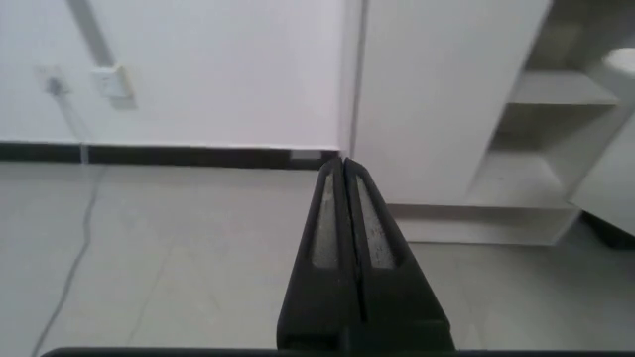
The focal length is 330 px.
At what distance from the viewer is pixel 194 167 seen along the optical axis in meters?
1.005

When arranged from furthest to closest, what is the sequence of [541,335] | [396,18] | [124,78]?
1. [124,78]
2. [541,335]
3. [396,18]

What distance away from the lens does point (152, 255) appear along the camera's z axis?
79.7 centimetres

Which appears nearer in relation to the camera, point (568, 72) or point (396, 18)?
point (396, 18)

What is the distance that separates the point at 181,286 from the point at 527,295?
80.3 cm

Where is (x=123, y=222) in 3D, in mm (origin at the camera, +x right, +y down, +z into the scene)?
(-508, 107, 864)

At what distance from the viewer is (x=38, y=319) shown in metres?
0.693

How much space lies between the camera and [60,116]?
0.921 m

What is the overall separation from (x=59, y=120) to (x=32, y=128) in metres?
0.100

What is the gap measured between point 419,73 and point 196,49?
1.809 ft

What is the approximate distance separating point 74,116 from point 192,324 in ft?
2.278

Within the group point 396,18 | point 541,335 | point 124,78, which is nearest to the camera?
point 396,18

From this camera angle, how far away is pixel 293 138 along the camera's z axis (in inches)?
37.19

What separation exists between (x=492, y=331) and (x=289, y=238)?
0.504 m

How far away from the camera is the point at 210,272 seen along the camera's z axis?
763 mm

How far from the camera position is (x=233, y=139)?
37.40 inches

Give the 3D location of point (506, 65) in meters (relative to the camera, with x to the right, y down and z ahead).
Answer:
(0.313, -0.189, 0.513)

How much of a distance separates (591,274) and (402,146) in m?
0.614

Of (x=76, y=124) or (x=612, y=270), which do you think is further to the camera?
(x=76, y=124)

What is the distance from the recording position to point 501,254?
0.815 m

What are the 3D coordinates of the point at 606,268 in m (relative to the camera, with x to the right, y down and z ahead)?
(0.733, 0.213, 0.786)

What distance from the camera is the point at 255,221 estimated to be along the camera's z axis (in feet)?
2.845
